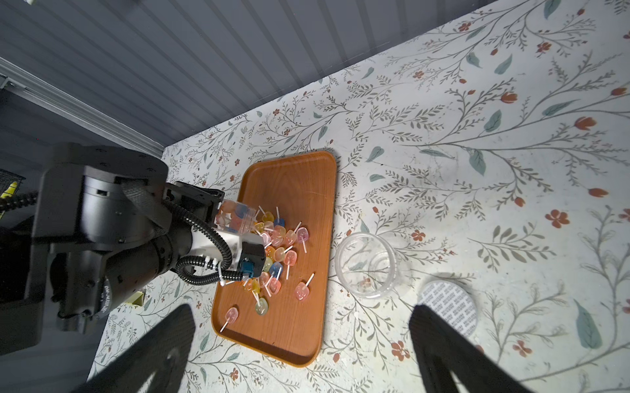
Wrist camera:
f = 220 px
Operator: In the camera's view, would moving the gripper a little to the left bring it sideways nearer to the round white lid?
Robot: No.
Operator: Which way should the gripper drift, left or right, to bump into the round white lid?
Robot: Right.
